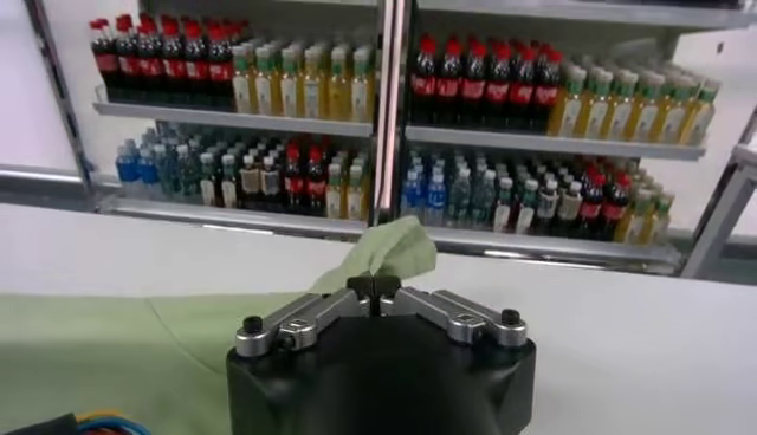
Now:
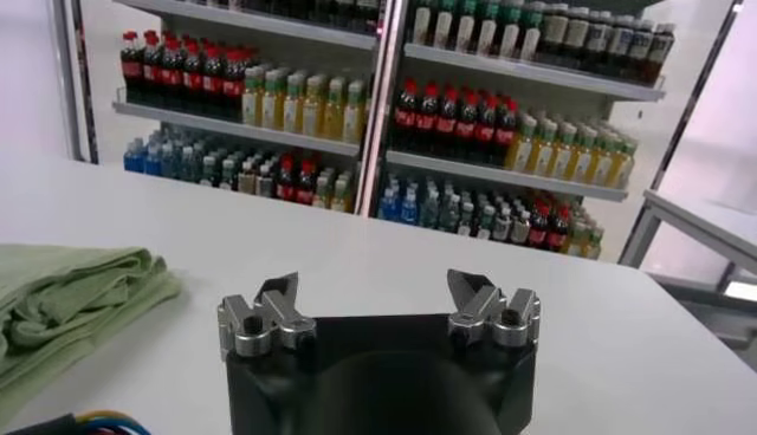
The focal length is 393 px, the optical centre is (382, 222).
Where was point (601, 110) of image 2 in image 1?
[662, 47]
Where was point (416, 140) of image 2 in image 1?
[440, 110]
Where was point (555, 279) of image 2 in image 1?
[682, 335]
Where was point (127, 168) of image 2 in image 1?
[121, 175]
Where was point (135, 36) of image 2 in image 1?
[105, 23]
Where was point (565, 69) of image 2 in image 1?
[622, 0]
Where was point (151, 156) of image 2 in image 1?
[145, 159]
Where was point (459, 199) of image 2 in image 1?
[494, 175]
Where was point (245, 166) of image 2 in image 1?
[247, 160]
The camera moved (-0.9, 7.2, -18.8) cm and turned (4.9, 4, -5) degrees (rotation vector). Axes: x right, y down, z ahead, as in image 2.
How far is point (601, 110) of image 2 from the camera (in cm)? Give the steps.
Match in image 1: (662, 47)
Lens distortion: small
With the camera's turn undone = (662, 47) rotated by (-4.9, -4, 5) degrees = (627, 114)
Shift in x = 627 − 601 = 26 px
Pixels from centre = 627 − 382 = 245 px
Depth = (focal length × move right − pixels from centre × move ahead) ÷ shift = (393 × (-0.9) − 245 × (-18.8)) ÷ 26 = (-353.7 − (-4606)) ÷ 26 = 4252.3 ÷ 26 = 163.6 cm
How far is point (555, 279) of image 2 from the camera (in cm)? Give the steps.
Match in image 1: (682, 335)
Lens distortion: small
With the camera's turn undone = (682, 335) rotated by (-4.9, -4, 5) degrees = (637, 390)
Shift in y = 390 − 279 = 111 px
Pixels from centre = 390 − 222 = 168 px
Depth = (focal length × move down − pixels from centre × move ahead) ÷ shift = (393 × 7.2 − 168 × (-18.8)) ÷ 111 = (2829.6 − (-3158.4)) ÷ 111 = 5988 ÷ 111 = 53.9 cm
